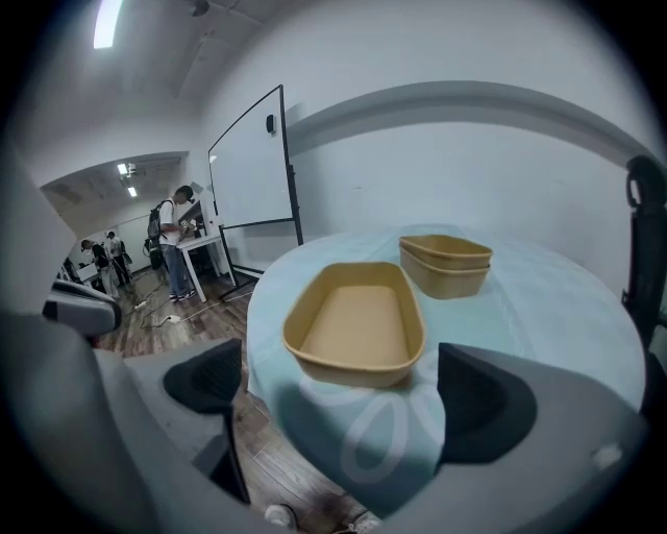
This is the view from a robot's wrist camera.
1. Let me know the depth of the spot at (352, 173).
94.2 cm
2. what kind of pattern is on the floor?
brown wood grain planks
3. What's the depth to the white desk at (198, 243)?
156.2 cm
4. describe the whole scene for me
a pair of grippers is over a round table with a pale blue-green cloth, where one tan tray sits in front of a small stack of similar ones. behind it there's a white wall and a whiteboard on a stand. off to the left, a few people are standing around in a room with a wood-look floor and white tables.
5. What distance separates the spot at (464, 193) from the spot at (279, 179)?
108.2 cm
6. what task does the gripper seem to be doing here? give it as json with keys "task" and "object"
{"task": "stacking or unstacking containers", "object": "tan trays"}
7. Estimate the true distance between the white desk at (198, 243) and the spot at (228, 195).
83.0 cm
